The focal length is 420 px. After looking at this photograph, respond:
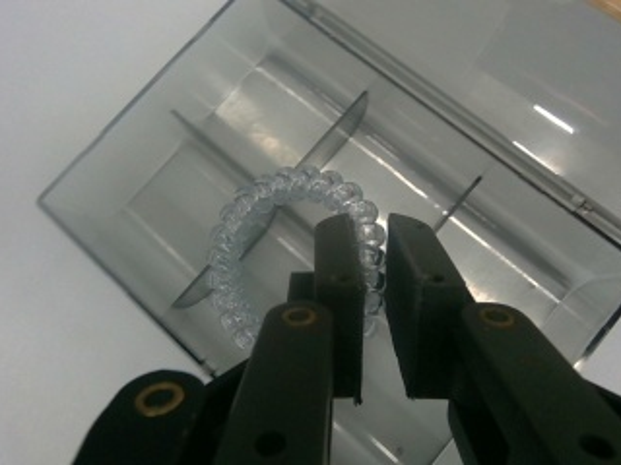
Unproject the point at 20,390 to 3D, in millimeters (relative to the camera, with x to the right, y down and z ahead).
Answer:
(-129, 71, 192)

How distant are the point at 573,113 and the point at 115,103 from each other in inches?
8.61

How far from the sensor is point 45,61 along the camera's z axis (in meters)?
0.221

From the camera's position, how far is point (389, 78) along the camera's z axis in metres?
0.159

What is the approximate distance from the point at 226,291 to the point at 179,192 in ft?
0.385

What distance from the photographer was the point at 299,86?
0.664 ft

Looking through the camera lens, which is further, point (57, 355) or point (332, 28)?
point (57, 355)

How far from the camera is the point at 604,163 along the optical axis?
0.180 metres

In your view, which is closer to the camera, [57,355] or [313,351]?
[313,351]

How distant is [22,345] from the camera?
0.642ft

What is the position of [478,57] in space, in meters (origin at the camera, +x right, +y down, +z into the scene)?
(0.080, -0.084, 0.196)

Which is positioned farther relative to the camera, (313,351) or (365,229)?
(365,229)

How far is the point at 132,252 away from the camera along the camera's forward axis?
0.197 meters

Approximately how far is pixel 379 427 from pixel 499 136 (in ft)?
0.450

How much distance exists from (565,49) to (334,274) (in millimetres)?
187

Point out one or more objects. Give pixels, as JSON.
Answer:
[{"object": "clear spiral hair tie", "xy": [284, 247]}, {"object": "smoky transparent organiser box", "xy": [113, 188]}]

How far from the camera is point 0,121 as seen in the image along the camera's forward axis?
218 mm

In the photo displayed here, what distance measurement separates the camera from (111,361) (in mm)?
190
